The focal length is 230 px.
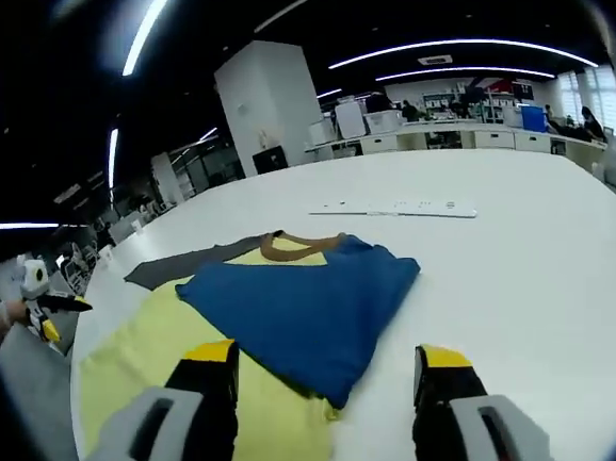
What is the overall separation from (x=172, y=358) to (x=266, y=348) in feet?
0.35

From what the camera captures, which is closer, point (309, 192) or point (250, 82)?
point (309, 192)

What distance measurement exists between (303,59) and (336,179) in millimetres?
3313

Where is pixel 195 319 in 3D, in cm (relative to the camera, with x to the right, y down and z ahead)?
(-12.7, 9.8, 21.5)

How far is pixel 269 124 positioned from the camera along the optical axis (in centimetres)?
257.3

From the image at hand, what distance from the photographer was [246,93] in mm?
2535

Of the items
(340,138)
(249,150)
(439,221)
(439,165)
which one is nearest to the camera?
(439,221)

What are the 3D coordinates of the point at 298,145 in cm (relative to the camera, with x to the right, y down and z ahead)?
(-12.6, -109.8, 275.5)

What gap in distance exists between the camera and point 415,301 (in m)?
0.17

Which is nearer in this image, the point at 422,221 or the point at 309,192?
the point at 422,221

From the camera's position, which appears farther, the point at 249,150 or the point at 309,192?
the point at 249,150

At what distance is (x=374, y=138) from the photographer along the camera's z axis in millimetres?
2026

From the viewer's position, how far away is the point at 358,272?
20.1 centimetres

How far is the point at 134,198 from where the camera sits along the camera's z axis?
13.964 feet

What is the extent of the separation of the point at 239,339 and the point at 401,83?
6415 mm

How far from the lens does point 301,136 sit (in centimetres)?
277.8

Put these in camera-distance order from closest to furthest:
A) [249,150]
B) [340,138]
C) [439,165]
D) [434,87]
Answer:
[439,165] < [340,138] < [249,150] < [434,87]

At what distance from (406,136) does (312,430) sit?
8.517 ft

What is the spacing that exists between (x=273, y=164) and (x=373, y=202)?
7.820 feet

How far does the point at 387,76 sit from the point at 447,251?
6.01 meters

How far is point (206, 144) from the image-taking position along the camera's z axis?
4.84m

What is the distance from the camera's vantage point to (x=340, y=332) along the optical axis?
14.6 centimetres

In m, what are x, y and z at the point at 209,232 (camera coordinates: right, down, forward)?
(-0.252, 0.004, 0.536)
